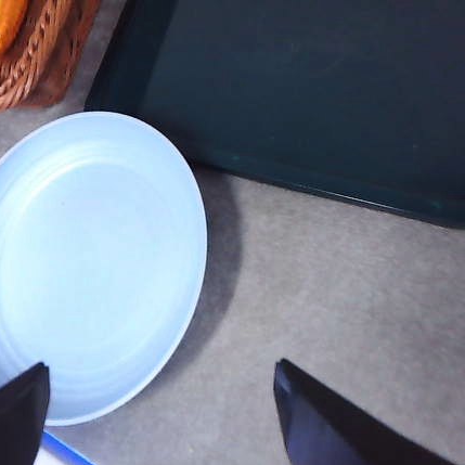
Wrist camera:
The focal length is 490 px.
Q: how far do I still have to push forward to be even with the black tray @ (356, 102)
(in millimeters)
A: About 177mm.
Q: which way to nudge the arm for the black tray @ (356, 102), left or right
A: Confirmed: right.
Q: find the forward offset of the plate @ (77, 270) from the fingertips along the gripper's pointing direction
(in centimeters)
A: About 20.3cm.
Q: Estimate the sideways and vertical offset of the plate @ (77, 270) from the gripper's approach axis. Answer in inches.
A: It's 2.3in left and 2.2in down in the gripper's frame.
